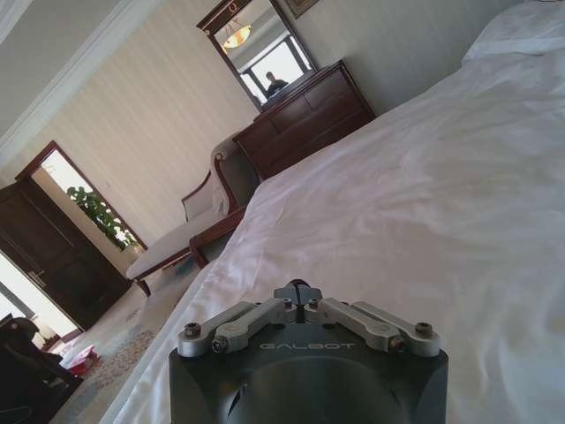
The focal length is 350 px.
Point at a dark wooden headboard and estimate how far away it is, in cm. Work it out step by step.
Location: (327, 108)
Opposite edges: (247, 154), (357, 88)
Span in the image = √((357 - 247)² + (154 - 88)²) = 128 px
True span ≈ 110.0 cm
Distance from the camera = focal length × true span / span in the image = 350 × 110.0 / 128 = 300.8 cm
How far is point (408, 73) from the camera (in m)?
3.040
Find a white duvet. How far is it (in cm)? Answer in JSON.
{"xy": [428, 216], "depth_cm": 57.1}
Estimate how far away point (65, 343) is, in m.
4.229
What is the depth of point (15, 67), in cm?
302.9
